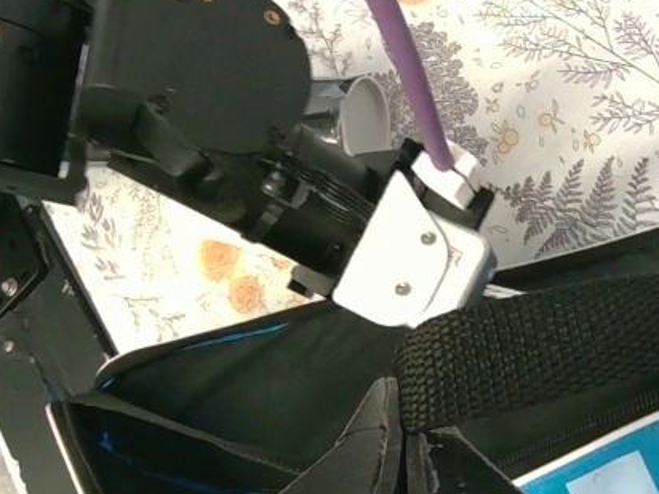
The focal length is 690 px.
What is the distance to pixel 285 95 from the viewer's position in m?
0.235

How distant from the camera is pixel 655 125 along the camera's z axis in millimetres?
395

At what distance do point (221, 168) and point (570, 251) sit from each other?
0.236 m

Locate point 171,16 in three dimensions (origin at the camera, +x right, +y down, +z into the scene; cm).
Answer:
(-4.7, -7.0, 22.4)

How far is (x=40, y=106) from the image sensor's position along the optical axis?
0.269 meters

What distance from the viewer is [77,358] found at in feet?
1.866

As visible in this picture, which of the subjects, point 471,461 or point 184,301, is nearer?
point 471,461

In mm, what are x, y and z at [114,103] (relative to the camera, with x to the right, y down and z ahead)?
(-66, -44, 227)

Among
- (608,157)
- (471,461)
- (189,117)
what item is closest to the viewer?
(471,461)

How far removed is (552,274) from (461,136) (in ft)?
0.375

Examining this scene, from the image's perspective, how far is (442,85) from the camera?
47.2cm

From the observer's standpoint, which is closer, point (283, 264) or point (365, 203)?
point (365, 203)

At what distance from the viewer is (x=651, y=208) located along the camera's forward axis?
384 mm

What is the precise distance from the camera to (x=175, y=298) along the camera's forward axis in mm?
538

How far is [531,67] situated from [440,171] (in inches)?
8.99

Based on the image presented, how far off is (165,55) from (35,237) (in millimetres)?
453

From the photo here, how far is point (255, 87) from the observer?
0.232m

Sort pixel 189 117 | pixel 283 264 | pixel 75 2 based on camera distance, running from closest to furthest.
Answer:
pixel 189 117 < pixel 75 2 < pixel 283 264

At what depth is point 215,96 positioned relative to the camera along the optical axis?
0.745ft

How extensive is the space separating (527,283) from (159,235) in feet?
0.967

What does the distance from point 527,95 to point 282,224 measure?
0.217 m

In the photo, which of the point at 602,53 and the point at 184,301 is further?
the point at 184,301

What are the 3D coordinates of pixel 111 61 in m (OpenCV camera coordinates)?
(-0.064, -0.054, 0.218)
